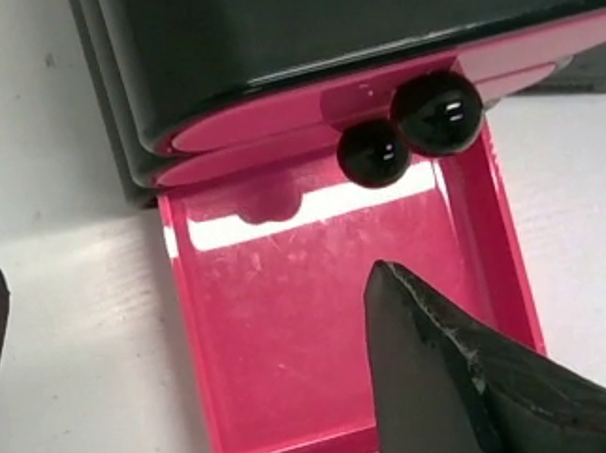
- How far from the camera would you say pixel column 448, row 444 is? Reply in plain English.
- Roughly 96mm.
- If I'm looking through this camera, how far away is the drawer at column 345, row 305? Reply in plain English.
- It's 384mm away.
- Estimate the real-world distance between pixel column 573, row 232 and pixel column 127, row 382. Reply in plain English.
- About 260mm apart.
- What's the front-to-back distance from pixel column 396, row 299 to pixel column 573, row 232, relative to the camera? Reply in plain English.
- Approximately 311mm.
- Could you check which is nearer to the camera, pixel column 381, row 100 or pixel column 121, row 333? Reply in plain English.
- Pixel column 381, row 100 is nearer the lens.
